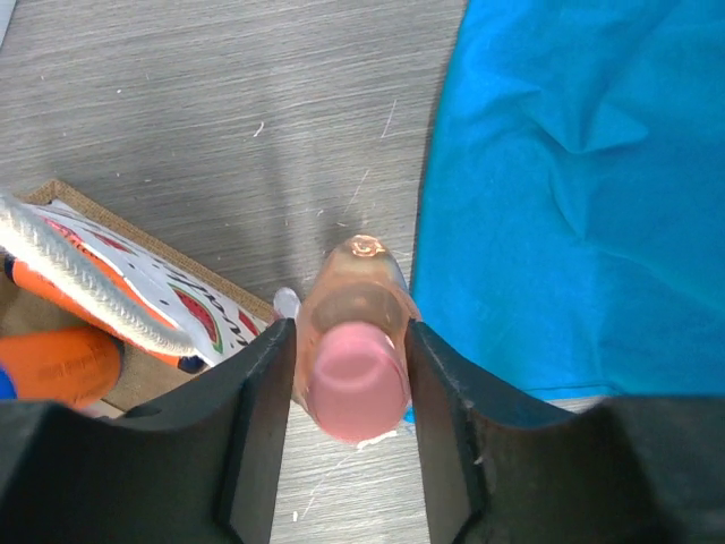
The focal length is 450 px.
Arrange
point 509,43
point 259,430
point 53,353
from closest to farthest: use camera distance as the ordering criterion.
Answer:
point 259,430, point 53,353, point 509,43

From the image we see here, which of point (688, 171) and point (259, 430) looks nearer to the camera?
point (259, 430)

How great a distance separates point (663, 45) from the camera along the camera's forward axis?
0.854ft

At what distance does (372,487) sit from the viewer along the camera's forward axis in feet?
1.15

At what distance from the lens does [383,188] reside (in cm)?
32.3

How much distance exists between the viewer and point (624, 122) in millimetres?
278

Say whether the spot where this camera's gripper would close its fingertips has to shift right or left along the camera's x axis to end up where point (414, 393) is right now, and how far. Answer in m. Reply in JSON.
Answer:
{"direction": "right", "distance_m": 0.019}

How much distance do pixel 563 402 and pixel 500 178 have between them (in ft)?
0.59

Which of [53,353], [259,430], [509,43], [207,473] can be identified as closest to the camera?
[207,473]

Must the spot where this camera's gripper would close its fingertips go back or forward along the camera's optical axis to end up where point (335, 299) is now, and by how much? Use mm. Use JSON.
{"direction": "forward", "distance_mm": 27}

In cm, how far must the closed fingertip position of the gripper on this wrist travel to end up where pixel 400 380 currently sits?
2.3

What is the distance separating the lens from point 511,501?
5.6 centimetres

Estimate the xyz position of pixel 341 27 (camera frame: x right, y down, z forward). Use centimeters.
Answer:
(-1.0, -17.4, 30.9)

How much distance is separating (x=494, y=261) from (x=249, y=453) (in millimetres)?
268

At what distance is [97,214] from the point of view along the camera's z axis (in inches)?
12.59

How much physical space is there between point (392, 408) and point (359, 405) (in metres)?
0.01

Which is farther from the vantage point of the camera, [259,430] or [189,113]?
[189,113]

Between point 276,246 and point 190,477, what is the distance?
273mm

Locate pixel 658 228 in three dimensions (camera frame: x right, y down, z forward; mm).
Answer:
(189, -31, 275)

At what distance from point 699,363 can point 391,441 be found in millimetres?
232

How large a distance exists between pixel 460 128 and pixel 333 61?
101mm

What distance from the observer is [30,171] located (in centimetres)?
31.8

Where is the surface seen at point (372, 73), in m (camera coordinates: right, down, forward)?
(0.011, -0.144, 0.313)

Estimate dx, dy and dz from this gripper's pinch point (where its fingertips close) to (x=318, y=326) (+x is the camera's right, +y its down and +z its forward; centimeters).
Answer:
(-1.2, 0.1, 2.0)

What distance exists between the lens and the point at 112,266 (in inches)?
7.01

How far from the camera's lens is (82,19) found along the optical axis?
1.002 ft

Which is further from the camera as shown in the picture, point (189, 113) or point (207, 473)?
point (189, 113)
